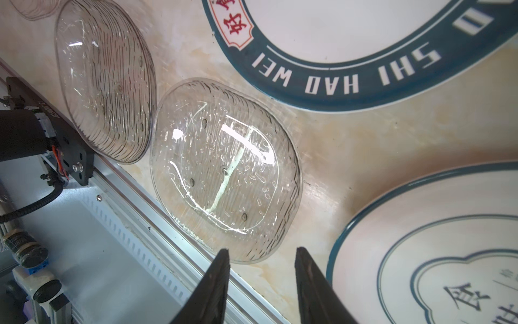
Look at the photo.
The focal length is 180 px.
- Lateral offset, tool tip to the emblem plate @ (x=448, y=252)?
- Around 12 centimetres right.
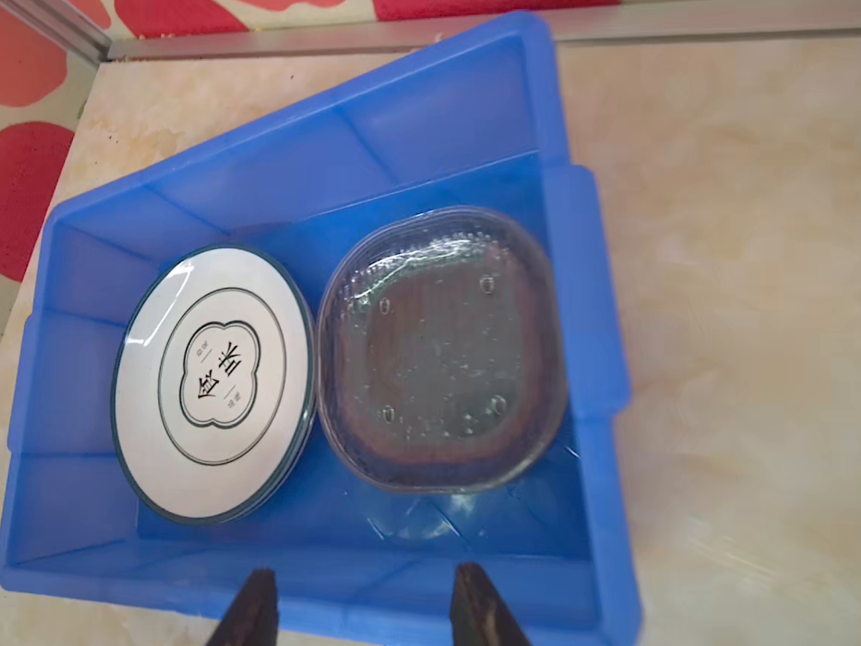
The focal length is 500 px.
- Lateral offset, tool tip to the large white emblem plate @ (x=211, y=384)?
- Around 11 centimetres left.
